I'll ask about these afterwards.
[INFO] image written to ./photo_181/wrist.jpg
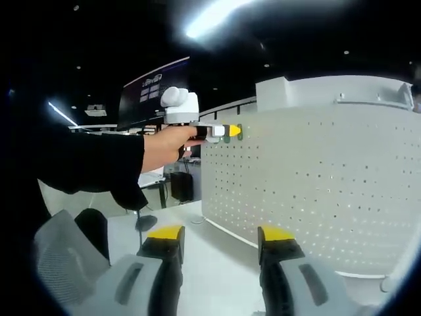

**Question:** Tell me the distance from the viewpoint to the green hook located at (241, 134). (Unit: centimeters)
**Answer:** 36.5 centimeters.

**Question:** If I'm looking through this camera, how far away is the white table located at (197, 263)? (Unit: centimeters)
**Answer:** 27.7 centimeters.

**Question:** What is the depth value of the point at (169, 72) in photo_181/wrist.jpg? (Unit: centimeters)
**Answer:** 59.9 centimeters.

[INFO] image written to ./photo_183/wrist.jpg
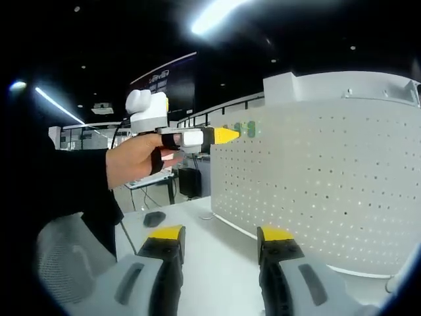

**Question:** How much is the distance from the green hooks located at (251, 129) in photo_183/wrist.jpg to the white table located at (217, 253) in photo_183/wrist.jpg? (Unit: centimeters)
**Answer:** 34.0 centimeters.

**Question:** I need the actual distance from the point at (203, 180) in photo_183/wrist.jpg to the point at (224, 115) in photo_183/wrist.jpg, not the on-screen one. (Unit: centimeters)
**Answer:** 226.3 centimeters.

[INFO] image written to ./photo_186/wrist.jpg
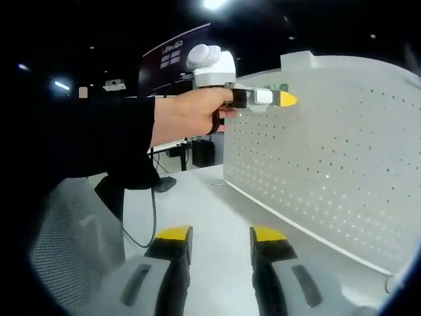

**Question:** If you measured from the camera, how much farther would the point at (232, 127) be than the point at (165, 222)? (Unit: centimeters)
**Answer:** 14.6 centimeters.

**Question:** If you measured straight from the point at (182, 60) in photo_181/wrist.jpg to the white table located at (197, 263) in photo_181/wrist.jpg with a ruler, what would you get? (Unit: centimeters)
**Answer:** 85.3 centimeters.

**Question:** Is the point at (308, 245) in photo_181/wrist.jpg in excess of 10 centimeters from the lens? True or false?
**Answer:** True.

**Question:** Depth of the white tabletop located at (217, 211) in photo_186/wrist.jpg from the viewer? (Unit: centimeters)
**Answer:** 37.0 centimeters.

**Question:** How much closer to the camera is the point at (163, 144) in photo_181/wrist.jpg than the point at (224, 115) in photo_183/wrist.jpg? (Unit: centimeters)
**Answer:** 20.1 centimeters.

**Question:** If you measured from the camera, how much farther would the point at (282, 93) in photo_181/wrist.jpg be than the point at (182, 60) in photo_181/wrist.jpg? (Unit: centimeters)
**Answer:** 174.6 centimeters.

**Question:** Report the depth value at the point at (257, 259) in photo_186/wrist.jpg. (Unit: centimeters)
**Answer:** 7.0 centimeters.

